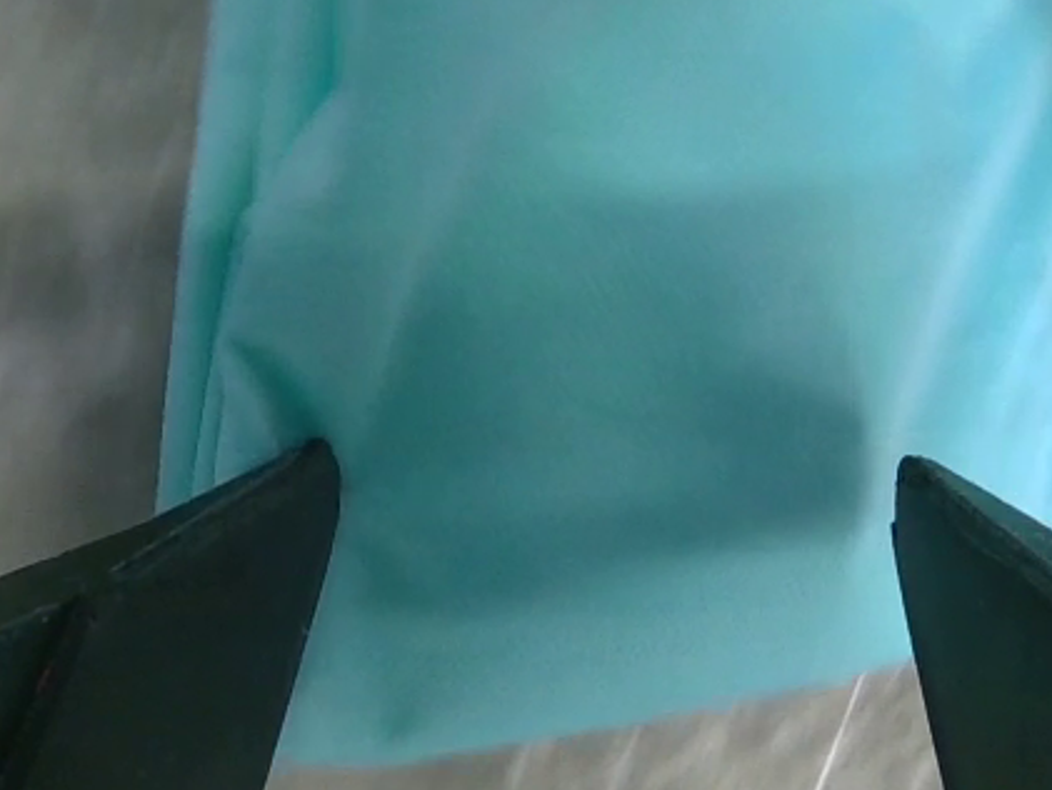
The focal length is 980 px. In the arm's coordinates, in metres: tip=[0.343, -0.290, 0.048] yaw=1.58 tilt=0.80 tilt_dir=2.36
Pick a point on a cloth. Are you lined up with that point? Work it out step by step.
Cloth: pixel (710, 136)
Going straight down, the gripper lands at: (558, 442)
Gap right in the image: about 0.030 m
Gap up in the image: about 0.047 m
Image right, in the arm's axes = (cos(yaw), sin(yaw)) = (cos(1.58), sin(1.58)) = (-0.009, 1.000)
Image up, in the arm's axes = (-sin(yaw), cos(yaw)) = (-1.000, -0.009)
Move = gap right * image right + gap up * image up = 0.030 * (-0.009, 1.000) + 0.047 * (-1.000, -0.009) = (-0.047, 0.030) m
Goal = tip + move = (0.343, -0.290) + (-0.047, 0.030) = (0.296, -0.260) m
Length of the move = sqrt((-0.047)^2 + 0.030^2) = 0.056 m
Lined up (within 0.02 m)? 0.056 >= 0.02, so no
